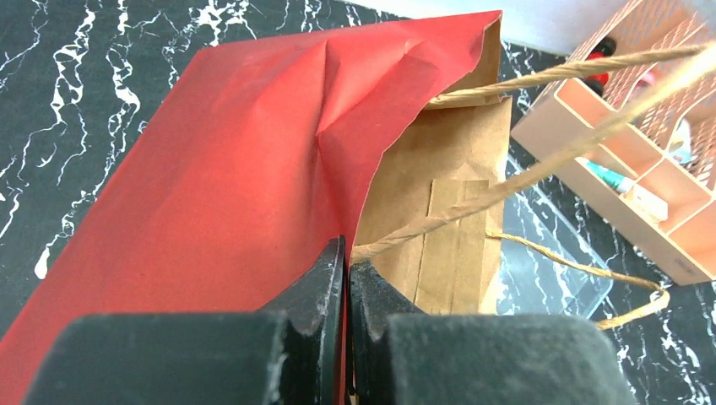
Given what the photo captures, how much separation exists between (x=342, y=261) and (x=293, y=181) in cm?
7.0

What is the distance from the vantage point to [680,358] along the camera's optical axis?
46.1cm

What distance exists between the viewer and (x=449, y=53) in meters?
0.185

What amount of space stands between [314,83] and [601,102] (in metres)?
0.460

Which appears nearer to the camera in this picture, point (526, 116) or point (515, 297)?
point (515, 297)

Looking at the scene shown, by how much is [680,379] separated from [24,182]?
0.753 metres

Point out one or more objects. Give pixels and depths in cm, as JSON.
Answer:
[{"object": "paper bag", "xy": [253, 169], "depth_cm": 18.5}]

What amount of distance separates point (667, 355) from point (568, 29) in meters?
0.529

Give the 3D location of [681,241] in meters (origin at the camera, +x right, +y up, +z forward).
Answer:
(0.486, -0.052, 0.530)

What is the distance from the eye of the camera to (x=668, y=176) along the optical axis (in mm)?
486

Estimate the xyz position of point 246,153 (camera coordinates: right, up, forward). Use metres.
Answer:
(-0.054, 0.027, 0.188)

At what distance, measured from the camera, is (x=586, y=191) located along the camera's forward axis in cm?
51.1

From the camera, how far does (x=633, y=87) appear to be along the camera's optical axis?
0.560m

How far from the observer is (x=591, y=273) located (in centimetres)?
47.2

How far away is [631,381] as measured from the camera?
16.79 inches

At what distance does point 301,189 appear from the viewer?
0.589ft

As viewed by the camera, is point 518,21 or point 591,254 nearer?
point 591,254

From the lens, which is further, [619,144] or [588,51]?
[588,51]
